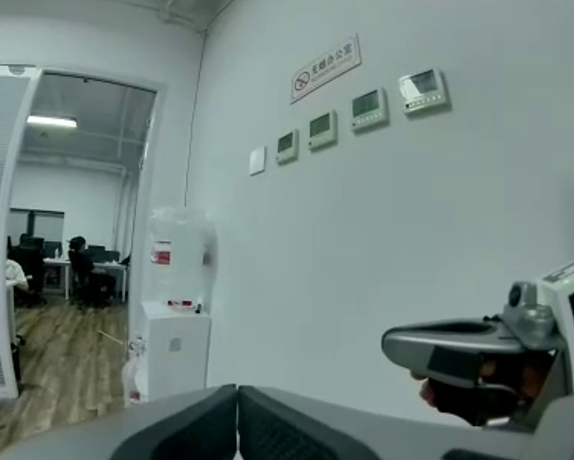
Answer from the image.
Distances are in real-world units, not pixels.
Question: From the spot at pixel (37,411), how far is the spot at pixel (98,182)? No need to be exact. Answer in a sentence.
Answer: The spot at pixel (37,411) and the spot at pixel (98,182) are 425 cm apart.

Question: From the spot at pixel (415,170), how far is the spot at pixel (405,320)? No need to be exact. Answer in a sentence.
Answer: The spot at pixel (415,170) and the spot at pixel (405,320) are 27 cm apart.

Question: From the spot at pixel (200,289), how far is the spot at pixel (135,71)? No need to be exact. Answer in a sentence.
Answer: The spot at pixel (200,289) and the spot at pixel (135,71) are 173 cm apart.

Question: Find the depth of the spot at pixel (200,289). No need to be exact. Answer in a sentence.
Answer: The distance from the camera to the spot at pixel (200,289) is 96 cm.

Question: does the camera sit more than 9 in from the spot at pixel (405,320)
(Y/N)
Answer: Y

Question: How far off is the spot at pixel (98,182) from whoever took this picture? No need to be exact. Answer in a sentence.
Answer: The estimated depth of the spot at pixel (98,182) from the camera is 361 cm.

